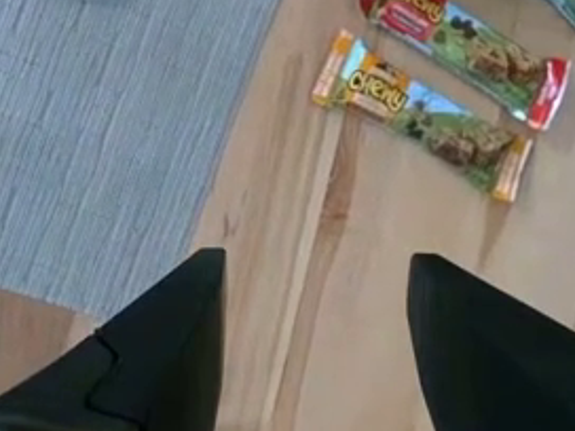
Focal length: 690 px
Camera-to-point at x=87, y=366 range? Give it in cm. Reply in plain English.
In camera coordinates, the point at x=87, y=366 has a depth of 6.9 centimeters.
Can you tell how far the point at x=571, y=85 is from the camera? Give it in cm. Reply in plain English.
From where the picture was taken, the point at x=571, y=85 is about 42.3 centimeters away.
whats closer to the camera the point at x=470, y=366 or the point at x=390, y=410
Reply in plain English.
Between the point at x=470, y=366 and the point at x=390, y=410, the lens is nearest to the point at x=470, y=366.
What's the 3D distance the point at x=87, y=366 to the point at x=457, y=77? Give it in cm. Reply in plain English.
The vector from the point at x=87, y=366 to the point at x=457, y=77 has a length of 37.1 centimeters.
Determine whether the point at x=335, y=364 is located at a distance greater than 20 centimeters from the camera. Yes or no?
yes
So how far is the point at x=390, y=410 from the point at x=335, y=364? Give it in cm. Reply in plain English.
Taking depth into account, the point at x=390, y=410 and the point at x=335, y=364 are 4.5 centimeters apart.
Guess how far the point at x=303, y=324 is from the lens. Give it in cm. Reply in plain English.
The distance from the camera to the point at x=303, y=324 is 39.8 centimeters.
